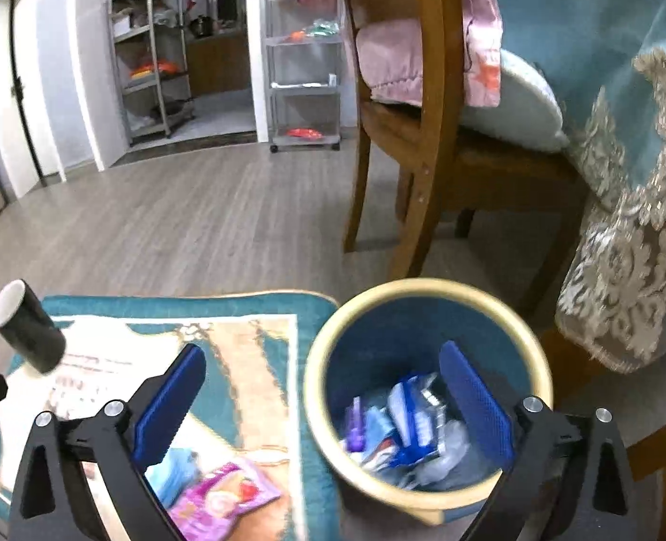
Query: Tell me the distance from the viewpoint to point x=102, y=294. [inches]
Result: Point x=102, y=294 sits 26.1 inches from the camera.
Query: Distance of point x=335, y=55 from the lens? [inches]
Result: From the lens, point x=335, y=55 is about 45.7 inches away.
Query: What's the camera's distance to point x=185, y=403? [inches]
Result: The camera is separated from point x=185, y=403 by 3.4 inches.
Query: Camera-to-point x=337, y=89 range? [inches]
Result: The distance between the lens and point x=337, y=89 is 45.5 inches.
